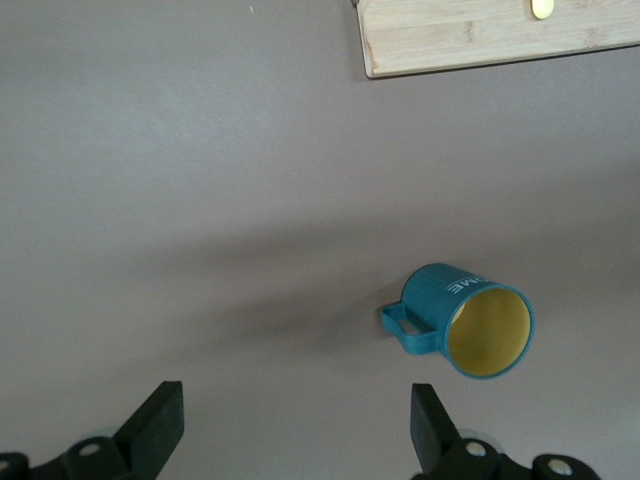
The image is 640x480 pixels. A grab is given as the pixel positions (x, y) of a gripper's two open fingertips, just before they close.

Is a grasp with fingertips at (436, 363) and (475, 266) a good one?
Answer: Yes

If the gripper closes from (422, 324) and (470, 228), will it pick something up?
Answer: No

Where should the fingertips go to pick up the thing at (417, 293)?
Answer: [[435, 359], [491, 271]]

